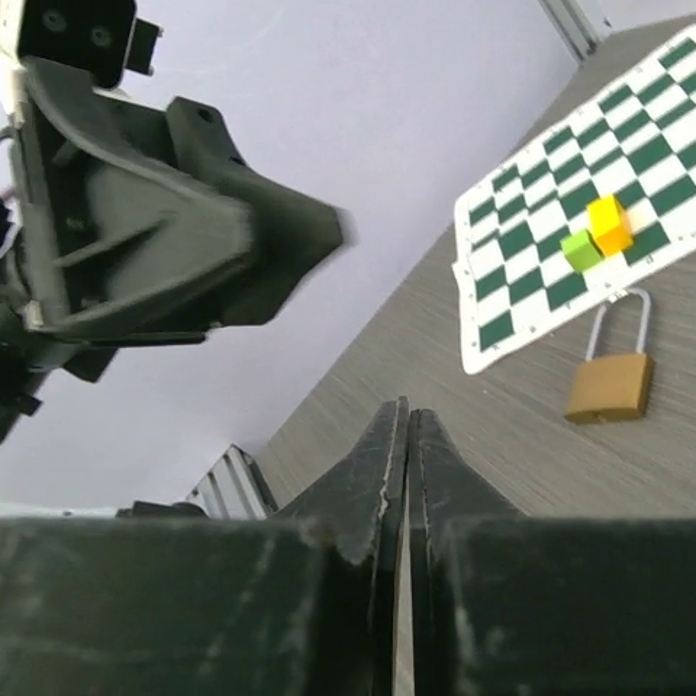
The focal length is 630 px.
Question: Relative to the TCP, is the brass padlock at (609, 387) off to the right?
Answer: Yep

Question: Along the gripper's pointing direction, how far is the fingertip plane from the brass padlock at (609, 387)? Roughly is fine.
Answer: 17 centimetres

